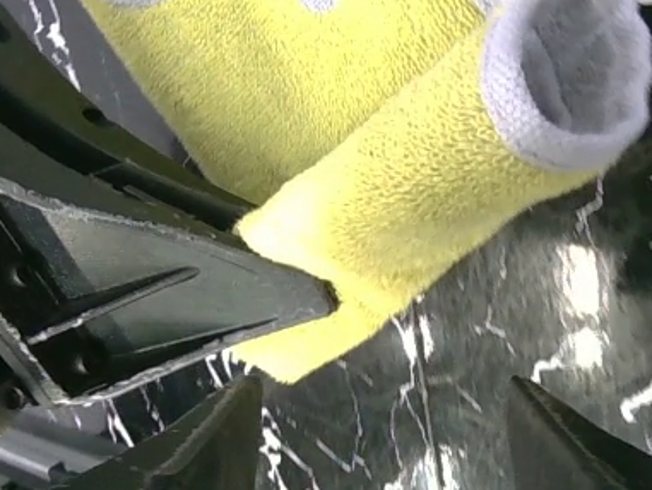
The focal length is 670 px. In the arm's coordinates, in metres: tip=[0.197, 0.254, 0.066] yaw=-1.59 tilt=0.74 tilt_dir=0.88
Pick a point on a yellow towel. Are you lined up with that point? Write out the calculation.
Yellow towel: at (312, 33)
Spot straight below the gripper: (496, 308)
Error right in the picture ≈ -0.055 m
Error up in the picture ≈ 0.071 m
Picture right, in the arm's axes = (cos(yaw), sin(yaw)) = (cos(-1.59), sin(-1.59)) = (-0.019, -1.000)
Picture up, in the arm's axes = (-sin(yaw), cos(yaw)) = (1.000, -0.019)
Move = error right × picture right + error up × picture up = -0.055 × (-0.019, -1.000) + 0.071 × (1.000, -0.019) = (0.072, 0.054) m
New position = tip + move = (0.197, 0.254) + (0.072, 0.054) = (0.269, 0.308) m
Distance to move = √(0.072² + 0.054²) = 0.090 m
Lined up (within 0.02 m)? 0.090 ≥ 0.02, so no
